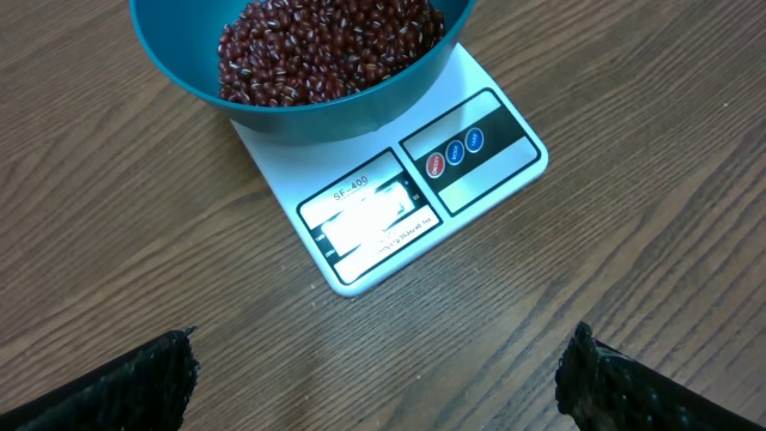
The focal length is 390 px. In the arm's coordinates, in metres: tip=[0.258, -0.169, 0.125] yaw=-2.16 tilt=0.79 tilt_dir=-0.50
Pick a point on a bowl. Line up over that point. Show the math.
Bowl: at (287, 117)
Where the gripper would land: (401, 353)
Error right in the picture ~ -0.042 m
Error up in the picture ~ 0.091 m
Picture right, in the arm's axes = (cos(yaw), sin(yaw)) = (cos(-2.16), sin(-2.16)) = (-0.556, -0.831)
Picture up, in the arm's axes = (-sin(yaw), cos(yaw)) = (0.831, -0.556)
Move = error right * picture right + error up * picture up = -0.042 * (-0.556, -0.831) + 0.091 * (0.831, -0.556) = (0.099, -0.016) m
Target = tip + move = (0.258, -0.169) + (0.099, -0.016) = (0.357, -0.185) m
Distance to move = sqrt(0.099**2 + (-0.016)**2) = 0.100 m
Lined up before the move (within 0.02 m)? 0.100 >= 0.02, so no
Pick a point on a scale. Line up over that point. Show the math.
Scale: at (269, 168)
Where the gripper would land: (401, 353)
Error right in the picture ~ -0.079 m
Error up in the picture ~ 0.108 m
Picture right, in the arm's axes = (cos(yaw), sin(yaw)) = (cos(-2.16), sin(-2.16)) = (-0.556, -0.831)
Picture up, in the arm's axes = (-sin(yaw), cos(yaw)) = (0.831, -0.556)
Move = error right * picture right + error up * picture up = -0.079 * (-0.556, -0.831) + 0.108 * (0.831, -0.556) = (0.134, 0.006) m
Target = tip + move = (0.258, -0.169) + (0.134, 0.006) = (0.392, -0.163) m
Distance to move = sqrt(0.134**2 + 0.006**2) = 0.134 m
Lined up before the move (within 0.02 m)? 0.134 >= 0.02, so no
